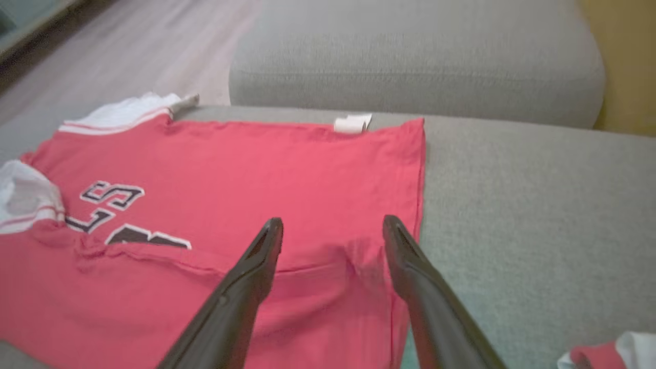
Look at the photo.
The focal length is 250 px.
Say which is nearer to the lens: the surface at (x=546, y=272) or the surface at (x=391, y=238). Return JSON.
Answer:
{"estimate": "surface at (x=391, y=238)"}
How far from the camera would you say the small white tag at pixel (x=352, y=123) is? [cm] Return JSON.
Answer:
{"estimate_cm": 22.2}
Which of the surface at (x=126, y=49) and the surface at (x=468, y=269) is the camera farther from? Return JSON.
Answer:
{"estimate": "surface at (x=126, y=49)"}
Tell me the distance from the camera to the surface at (x=488, y=77). [cm] Return JSON.
Answer:
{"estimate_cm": 30.5}
is the surface at (x=478, y=311) closer than 8 cm to the camera
Return JSON.
Answer:
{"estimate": false}
From the camera's point of view, is the surface at (x=421, y=67) more than 14 cm away? Return JSON.
Answer:
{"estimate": true}
distance from the small white tag at pixel (x=352, y=123) to the surface at (x=126, y=49)? [cm] Return JSON.
Answer:
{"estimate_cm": 165.8}
